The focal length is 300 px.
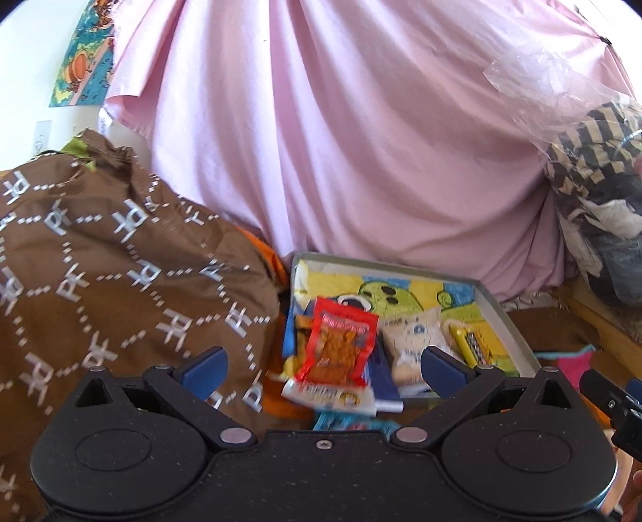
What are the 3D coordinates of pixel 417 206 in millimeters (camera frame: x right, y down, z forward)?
(155, -116, 471)

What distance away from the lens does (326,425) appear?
0.909ft

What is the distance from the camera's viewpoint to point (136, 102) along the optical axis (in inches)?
14.78

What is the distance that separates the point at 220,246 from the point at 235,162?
0.507 feet

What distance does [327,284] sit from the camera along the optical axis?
0.462m

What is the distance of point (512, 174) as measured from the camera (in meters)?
0.492

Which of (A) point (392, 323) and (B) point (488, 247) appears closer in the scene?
(A) point (392, 323)

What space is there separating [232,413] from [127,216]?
0.194 metres

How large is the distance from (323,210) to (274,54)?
27.3 centimetres

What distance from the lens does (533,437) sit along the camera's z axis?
1.97 inches

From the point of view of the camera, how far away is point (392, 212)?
47.4 centimetres

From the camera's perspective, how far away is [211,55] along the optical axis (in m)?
0.347

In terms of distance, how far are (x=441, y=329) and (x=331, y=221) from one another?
0.761 ft

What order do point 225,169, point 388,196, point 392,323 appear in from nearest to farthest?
1. point 392,323
2. point 225,169
3. point 388,196

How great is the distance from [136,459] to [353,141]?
47.7cm

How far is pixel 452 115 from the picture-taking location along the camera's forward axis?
1.443 ft

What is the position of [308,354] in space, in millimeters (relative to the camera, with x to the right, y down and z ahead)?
(-15, 77, 292)

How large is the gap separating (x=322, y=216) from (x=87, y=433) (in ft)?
1.423

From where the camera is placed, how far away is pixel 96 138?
0.272 metres

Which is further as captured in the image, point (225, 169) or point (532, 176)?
point (532, 176)

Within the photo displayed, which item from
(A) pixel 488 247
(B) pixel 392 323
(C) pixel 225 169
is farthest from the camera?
(A) pixel 488 247

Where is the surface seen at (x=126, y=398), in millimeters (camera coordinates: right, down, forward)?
(-55, 34, 65)

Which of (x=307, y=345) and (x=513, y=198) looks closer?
(x=307, y=345)
